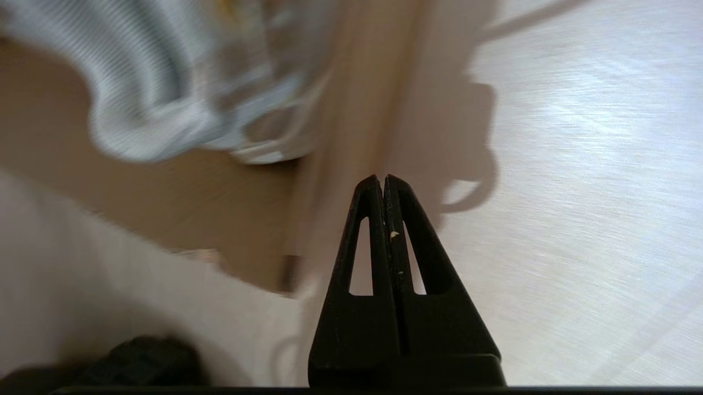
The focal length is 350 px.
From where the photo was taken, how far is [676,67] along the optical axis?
160mm

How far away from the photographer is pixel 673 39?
15.7 cm

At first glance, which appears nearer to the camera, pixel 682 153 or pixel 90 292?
pixel 682 153

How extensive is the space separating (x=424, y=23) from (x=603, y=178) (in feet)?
0.421

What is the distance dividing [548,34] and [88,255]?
47.2cm

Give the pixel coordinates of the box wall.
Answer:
(351, 109)

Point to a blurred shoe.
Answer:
(154, 98)

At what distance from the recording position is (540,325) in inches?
9.63

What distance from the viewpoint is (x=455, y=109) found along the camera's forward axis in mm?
201

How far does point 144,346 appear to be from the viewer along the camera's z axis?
354mm

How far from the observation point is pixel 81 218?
1.186 feet

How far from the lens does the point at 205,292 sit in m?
0.349

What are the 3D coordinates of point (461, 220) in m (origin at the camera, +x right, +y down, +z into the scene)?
(0.070, 0.014, 0.229)

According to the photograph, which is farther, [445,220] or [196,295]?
[196,295]

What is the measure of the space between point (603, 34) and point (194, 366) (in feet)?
1.513

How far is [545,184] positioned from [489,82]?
0.221 ft

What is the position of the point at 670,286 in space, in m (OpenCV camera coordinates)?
(0.186, 0.051, 0.205)

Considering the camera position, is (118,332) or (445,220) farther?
(118,332)

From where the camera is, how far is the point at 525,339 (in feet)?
0.832
